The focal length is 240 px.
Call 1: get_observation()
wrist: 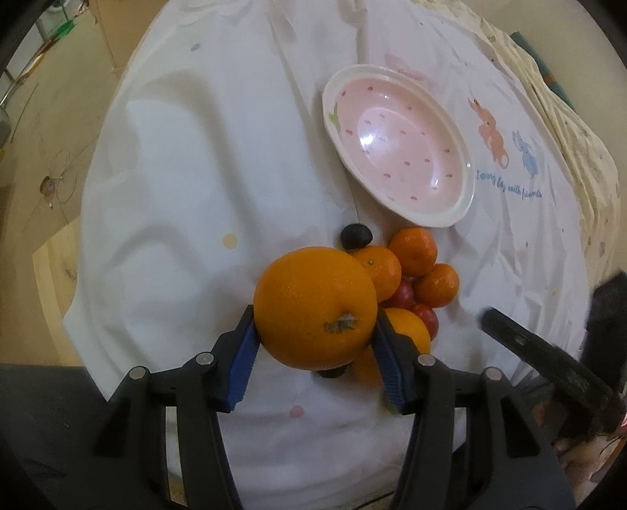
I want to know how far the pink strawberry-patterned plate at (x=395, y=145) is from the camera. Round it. 23 cm
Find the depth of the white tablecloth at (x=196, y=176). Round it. 14 cm
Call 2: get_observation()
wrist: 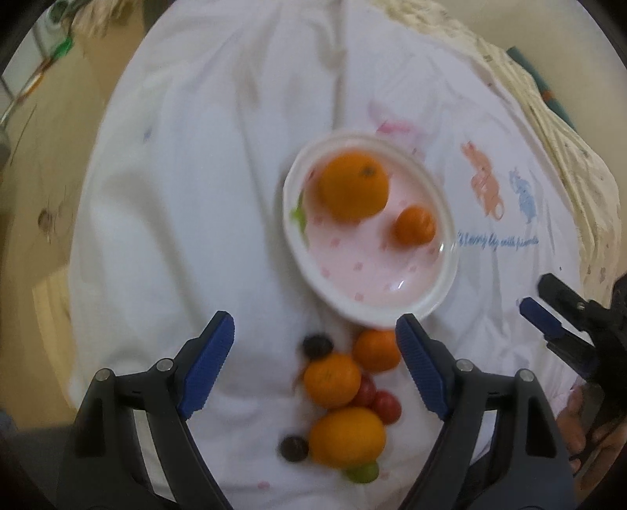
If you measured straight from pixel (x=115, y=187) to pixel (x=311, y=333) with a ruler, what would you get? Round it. 20 cm
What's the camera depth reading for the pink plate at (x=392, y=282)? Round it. 23 cm
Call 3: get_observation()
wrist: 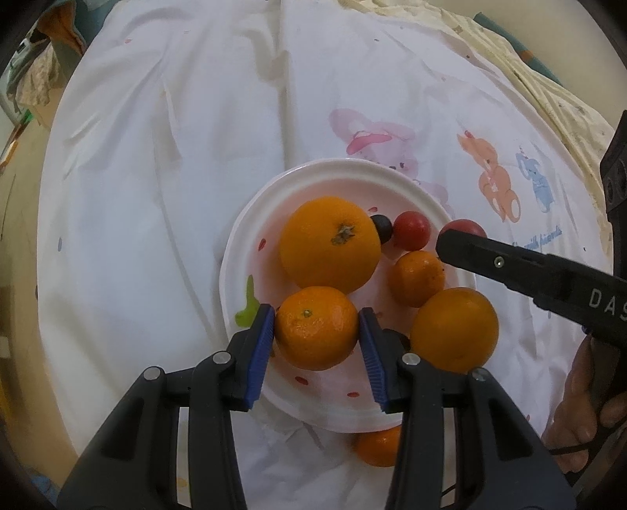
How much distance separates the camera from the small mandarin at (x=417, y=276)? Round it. 16 cm
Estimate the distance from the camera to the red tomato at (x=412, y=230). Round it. 17 cm
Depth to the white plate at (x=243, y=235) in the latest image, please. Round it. 15 cm
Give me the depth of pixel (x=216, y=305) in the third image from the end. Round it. 14 cm
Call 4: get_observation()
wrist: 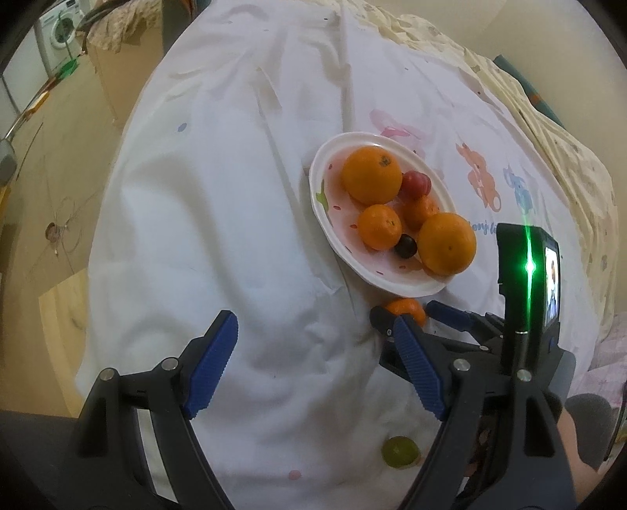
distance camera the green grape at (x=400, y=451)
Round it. 14 cm
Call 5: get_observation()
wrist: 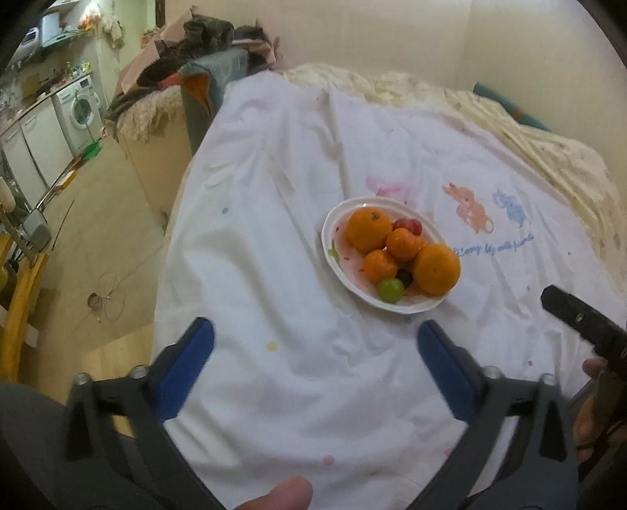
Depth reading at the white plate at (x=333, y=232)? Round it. 33 cm
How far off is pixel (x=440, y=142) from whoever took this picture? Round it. 57 cm
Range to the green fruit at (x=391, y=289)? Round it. 27 cm
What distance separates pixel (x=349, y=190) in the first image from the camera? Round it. 19 cm
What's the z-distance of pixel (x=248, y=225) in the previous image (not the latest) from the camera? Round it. 18 cm
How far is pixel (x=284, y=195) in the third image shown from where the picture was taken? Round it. 16 cm
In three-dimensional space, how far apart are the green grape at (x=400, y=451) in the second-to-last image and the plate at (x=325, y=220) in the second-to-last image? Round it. 21 cm
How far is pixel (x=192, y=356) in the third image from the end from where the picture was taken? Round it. 12 cm
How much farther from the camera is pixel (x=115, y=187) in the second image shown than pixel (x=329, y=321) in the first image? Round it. 5 cm
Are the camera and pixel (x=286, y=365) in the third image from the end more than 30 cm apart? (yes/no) no
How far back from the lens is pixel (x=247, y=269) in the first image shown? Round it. 15 cm
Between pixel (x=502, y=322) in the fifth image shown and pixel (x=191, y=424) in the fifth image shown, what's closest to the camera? pixel (x=191, y=424) in the fifth image shown
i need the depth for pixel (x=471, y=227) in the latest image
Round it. 38 cm
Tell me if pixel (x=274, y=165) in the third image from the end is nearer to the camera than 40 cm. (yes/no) yes
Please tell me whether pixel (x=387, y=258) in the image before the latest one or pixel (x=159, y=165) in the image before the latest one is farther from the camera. pixel (x=387, y=258) in the image before the latest one
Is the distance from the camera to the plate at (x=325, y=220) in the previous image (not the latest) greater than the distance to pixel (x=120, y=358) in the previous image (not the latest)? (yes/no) yes
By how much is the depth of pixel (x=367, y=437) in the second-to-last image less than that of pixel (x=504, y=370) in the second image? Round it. 8 cm
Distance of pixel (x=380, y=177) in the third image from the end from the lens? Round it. 19 cm
